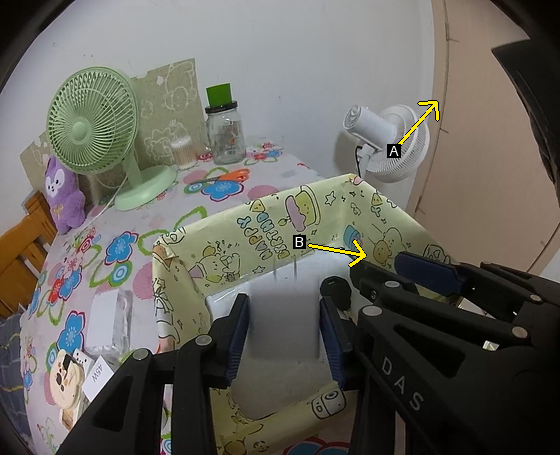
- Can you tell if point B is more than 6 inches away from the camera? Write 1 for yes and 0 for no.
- 1
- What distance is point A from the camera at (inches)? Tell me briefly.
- I'd estimate 26.5 inches.
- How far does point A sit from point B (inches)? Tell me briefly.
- Looks like 42.4 inches.
